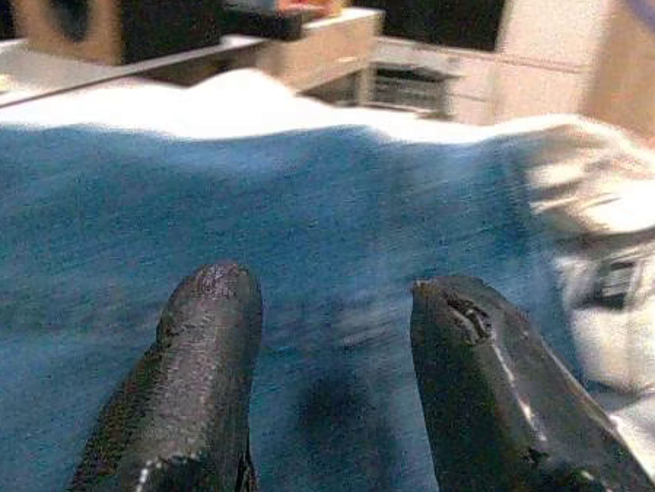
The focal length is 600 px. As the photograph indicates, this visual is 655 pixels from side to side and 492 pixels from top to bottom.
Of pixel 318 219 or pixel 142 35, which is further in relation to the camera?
pixel 142 35

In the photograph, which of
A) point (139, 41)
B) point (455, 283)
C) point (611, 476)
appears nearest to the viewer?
point (611, 476)

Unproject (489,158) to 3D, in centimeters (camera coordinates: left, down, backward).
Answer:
(-3.6, -1.9, -13.5)

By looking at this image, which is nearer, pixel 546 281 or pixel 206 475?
pixel 206 475

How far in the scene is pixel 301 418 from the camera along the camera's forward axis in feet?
0.366

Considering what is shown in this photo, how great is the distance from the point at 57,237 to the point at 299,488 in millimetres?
75

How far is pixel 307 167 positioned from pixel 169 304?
57 mm

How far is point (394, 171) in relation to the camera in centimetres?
13.4

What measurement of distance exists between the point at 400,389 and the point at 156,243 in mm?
59

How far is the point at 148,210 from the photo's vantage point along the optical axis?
12.9cm

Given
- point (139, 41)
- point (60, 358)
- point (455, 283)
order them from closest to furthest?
point (455, 283)
point (60, 358)
point (139, 41)

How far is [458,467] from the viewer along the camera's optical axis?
7.7 cm

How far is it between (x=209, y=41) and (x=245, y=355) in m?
0.941

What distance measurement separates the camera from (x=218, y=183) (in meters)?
0.129

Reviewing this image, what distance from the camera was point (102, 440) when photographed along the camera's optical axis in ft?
0.202

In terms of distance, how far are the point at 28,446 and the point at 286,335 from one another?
53 millimetres

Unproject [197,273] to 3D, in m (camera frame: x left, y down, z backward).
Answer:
(0.021, 0.005, -0.093)

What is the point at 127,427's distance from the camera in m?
0.061

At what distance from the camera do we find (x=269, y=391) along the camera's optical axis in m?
0.113

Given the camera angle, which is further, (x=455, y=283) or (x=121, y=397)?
(x=455, y=283)

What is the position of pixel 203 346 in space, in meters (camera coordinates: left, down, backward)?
(0.015, 0.012, -0.071)

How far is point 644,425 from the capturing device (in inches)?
12.03

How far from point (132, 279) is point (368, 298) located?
5.0cm
